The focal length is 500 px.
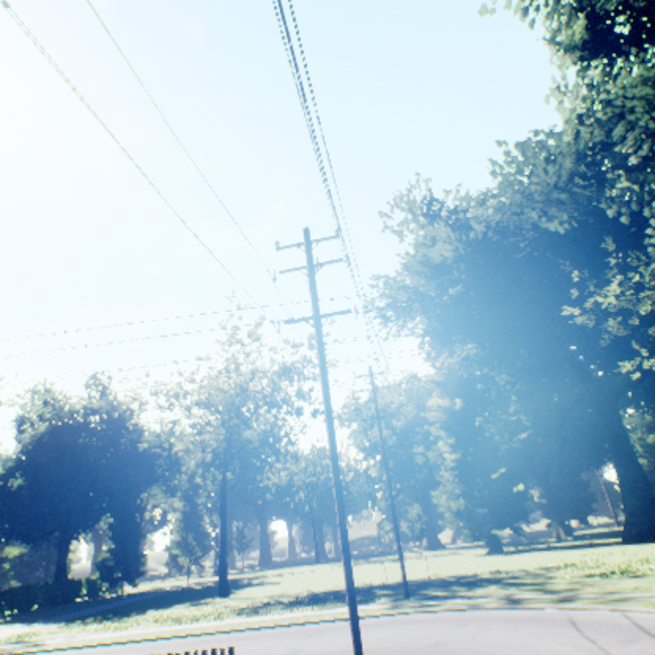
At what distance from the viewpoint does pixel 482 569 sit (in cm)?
3692

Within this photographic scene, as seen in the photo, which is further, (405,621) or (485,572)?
(485,572)

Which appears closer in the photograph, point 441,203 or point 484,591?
point 484,591

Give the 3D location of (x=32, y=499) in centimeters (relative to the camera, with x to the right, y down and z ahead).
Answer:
(-3324, 1930, 5628)

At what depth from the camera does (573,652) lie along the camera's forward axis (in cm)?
1232

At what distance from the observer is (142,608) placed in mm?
38210

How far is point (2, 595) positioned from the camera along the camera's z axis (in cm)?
4951

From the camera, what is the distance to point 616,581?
877 inches

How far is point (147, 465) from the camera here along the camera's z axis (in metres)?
64.1

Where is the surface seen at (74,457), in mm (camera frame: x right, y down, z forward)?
(-28764, 14676, 56861)

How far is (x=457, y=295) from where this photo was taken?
41989mm

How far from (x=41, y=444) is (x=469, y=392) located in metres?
48.6

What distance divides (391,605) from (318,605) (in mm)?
5712

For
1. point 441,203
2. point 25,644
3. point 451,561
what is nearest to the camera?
point 25,644

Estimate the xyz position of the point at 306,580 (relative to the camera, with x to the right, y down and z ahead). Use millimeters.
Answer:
(-2054, 23276, 47194)

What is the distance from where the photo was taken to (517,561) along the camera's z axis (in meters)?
40.1

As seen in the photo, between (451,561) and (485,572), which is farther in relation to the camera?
(451,561)

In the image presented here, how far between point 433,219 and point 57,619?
4383cm

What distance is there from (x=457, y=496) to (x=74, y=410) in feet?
147

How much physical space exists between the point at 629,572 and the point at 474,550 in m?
41.5

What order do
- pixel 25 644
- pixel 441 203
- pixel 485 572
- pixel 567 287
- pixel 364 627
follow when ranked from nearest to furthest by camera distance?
pixel 364 627 → pixel 25 644 → pixel 485 572 → pixel 567 287 → pixel 441 203

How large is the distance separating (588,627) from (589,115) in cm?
1893

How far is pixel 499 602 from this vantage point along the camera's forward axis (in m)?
20.5
